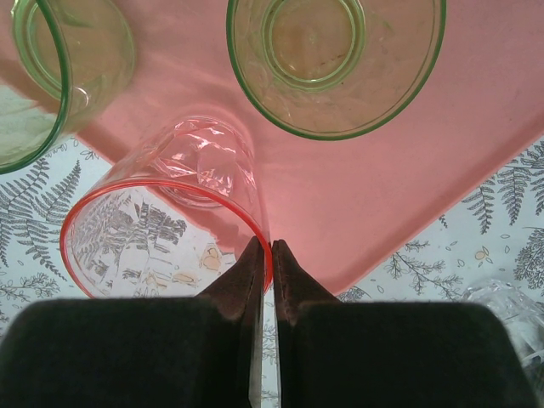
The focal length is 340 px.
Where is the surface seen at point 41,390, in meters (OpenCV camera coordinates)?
(-0.021, 0.017, 0.030)

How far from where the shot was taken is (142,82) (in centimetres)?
19.1

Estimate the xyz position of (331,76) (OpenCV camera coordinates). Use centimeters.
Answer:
(3.3, -7.1, 18.7)

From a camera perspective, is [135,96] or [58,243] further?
[58,243]

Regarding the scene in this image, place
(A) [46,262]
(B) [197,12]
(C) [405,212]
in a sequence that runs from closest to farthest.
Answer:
1. (B) [197,12]
2. (C) [405,212]
3. (A) [46,262]

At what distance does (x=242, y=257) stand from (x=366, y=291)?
0.175m

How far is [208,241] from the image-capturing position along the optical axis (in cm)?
24.1

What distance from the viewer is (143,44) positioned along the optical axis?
183mm

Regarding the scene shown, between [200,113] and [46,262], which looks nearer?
[200,113]

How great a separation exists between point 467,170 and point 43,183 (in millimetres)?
280

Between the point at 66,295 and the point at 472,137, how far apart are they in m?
0.315

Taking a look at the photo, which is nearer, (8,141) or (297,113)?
(8,141)

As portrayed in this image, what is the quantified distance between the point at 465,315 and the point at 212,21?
0.616ft

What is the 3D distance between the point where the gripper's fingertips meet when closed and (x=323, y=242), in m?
0.097

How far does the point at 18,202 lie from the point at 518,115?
330 mm

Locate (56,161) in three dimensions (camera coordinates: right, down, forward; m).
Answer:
(-0.142, -0.027, 0.216)

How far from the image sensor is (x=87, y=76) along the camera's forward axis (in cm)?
11.8

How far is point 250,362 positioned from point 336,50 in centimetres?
17.1

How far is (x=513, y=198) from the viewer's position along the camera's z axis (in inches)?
8.96

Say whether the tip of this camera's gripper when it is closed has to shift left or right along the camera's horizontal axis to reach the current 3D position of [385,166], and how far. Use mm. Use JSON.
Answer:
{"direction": "right", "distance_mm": 73}

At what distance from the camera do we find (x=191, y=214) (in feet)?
0.746

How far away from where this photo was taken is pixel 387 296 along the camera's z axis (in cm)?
26.5

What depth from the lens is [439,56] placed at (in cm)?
18.7

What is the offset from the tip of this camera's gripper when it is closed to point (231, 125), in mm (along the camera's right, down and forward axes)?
(-24, -66, 53)

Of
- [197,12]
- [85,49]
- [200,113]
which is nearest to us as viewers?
[85,49]

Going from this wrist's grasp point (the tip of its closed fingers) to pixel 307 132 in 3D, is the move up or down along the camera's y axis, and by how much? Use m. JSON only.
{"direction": "up", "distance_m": 0.046}

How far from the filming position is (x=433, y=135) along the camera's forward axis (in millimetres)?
205
